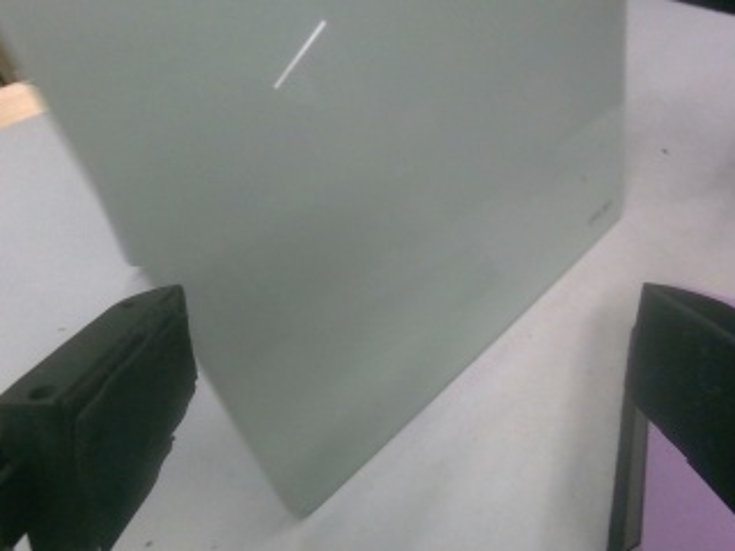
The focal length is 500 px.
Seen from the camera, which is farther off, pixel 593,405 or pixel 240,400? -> Pixel 593,405
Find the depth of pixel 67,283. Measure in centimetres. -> Approximately 23.3 cm
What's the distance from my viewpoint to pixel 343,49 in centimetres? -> Approximately 12.2 cm
